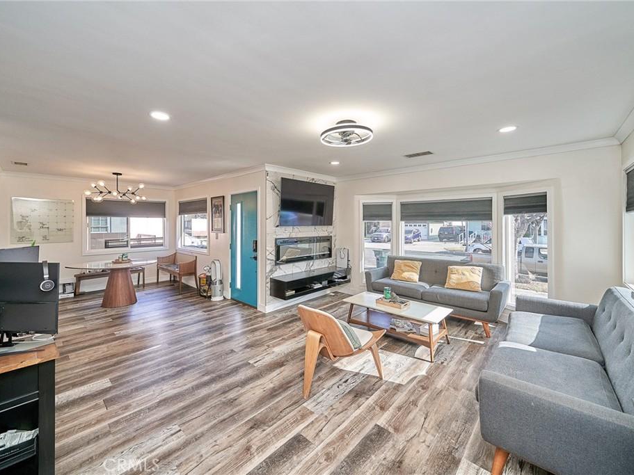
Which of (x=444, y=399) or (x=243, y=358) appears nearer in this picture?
(x=444, y=399)

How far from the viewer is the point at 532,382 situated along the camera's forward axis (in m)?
1.88

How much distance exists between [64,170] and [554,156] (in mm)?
8026

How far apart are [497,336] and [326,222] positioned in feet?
11.3

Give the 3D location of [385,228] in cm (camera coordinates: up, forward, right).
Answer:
(19, 578, 143)

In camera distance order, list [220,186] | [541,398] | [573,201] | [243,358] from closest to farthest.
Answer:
1. [541,398]
2. [243,358]
3. [573,201]
4. [220,186]

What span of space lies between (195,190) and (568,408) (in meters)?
6.80

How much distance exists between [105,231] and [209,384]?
224 inches

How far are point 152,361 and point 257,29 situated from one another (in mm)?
3255

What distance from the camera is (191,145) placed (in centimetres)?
339

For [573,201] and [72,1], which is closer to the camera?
[72,1]

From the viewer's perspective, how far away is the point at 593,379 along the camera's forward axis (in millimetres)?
1911

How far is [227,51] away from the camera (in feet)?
5.16

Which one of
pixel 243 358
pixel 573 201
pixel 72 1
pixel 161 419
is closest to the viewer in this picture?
pixel 72 1

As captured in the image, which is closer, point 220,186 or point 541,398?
point 541,398

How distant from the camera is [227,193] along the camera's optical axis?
535cm

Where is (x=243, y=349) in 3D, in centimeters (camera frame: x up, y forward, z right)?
(-136, 320, -90)

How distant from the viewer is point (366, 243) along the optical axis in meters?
5.90

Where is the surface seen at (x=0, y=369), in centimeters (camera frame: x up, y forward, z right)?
(-63, 120, -150)

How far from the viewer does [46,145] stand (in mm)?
3290

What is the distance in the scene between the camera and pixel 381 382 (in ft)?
8.48

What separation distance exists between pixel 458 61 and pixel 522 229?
3672 mm

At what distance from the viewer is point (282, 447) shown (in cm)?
181
